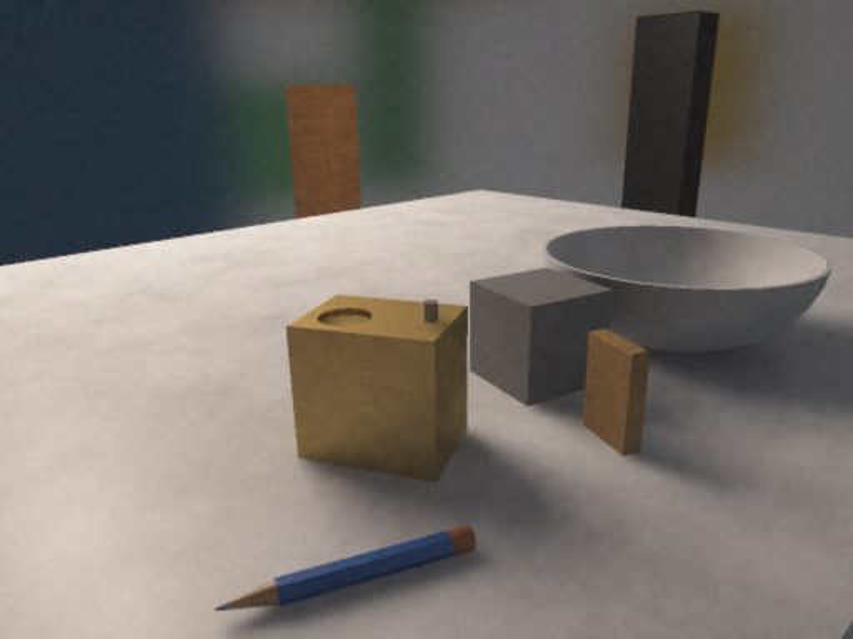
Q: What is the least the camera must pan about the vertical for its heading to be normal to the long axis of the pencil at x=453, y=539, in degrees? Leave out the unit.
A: 22
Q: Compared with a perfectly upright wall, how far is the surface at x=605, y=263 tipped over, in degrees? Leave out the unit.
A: 33
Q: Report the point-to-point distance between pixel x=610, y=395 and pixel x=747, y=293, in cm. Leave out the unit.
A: 12.0
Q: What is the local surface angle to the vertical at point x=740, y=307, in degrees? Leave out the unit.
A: 15
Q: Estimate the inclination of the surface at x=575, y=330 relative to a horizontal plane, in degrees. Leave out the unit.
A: 90
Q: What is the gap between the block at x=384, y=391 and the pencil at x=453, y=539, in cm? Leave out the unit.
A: 4.3
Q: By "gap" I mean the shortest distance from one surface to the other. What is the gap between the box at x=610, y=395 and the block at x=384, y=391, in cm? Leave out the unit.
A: 6.2
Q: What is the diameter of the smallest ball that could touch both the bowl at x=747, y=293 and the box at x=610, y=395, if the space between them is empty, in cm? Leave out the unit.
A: 6.8
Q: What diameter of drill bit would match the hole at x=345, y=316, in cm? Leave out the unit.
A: 2.6
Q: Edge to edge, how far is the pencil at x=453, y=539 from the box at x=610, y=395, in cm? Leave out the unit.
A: 10.2
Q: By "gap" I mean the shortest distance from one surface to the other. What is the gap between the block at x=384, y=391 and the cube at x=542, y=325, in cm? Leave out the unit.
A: 4.4
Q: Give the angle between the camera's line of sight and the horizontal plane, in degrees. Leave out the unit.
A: 19
